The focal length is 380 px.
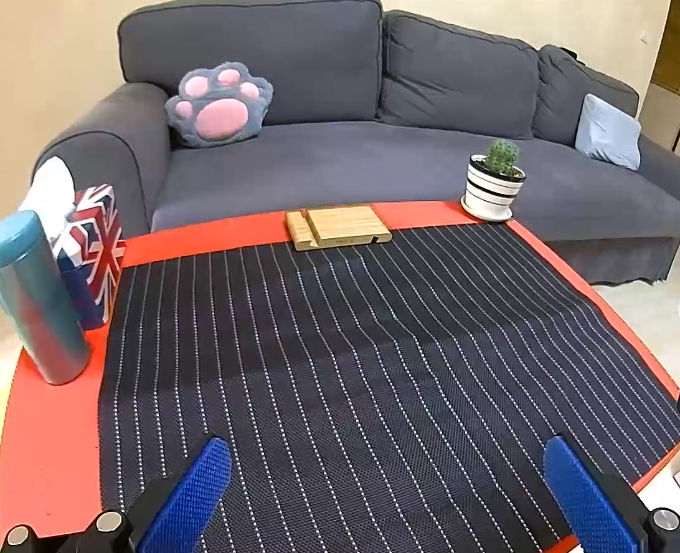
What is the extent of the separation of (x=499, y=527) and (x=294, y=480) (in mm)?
156

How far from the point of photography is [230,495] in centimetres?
23.3

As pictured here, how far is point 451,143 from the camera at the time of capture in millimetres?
1075

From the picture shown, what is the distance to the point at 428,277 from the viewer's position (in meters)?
0.46

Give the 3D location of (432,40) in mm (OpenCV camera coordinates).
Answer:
(273, -794, 1073)

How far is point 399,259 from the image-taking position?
0.48m

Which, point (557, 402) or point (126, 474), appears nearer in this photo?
point (126, 474)

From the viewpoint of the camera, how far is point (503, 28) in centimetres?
136.6

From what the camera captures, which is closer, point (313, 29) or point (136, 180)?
point (136, 180)

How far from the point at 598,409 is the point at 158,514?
15.32 inches

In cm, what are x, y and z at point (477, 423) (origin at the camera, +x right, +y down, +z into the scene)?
(11.7, 12.3, 29.3)

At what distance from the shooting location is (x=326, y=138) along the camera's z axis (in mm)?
995

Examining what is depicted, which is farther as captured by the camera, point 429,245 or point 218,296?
point 429,245

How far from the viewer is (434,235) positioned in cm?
54.0

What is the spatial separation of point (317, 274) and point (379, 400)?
7.14 inches

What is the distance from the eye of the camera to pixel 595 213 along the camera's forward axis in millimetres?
982

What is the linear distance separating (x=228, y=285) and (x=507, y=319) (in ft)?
1.03

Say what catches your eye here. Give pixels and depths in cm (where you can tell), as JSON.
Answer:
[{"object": "red table", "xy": [42, 460]}, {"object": "potted cactus", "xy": [493, 180], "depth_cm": 54.2}, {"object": "striped mat", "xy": [371, 384], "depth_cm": 31.9}, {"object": "Union Jack tissue box", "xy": [94, 254], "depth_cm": 34.7}, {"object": "wooden stand", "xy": [337, 228], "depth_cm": 50.4}, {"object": "grey sofa", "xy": [383, 154], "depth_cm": 91.3}]
